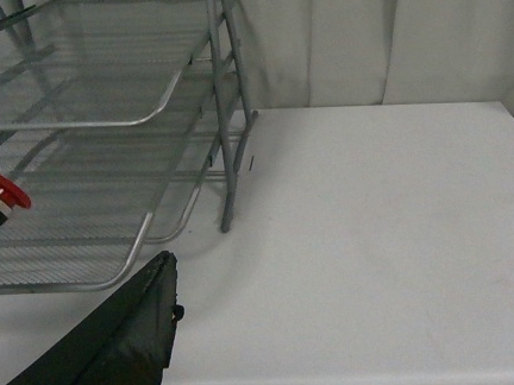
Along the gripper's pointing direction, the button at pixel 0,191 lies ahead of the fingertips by 16.6 centimeters.
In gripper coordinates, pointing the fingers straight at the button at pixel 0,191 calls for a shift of 20.6 centimeters to the left and 10.3 centimeters down.
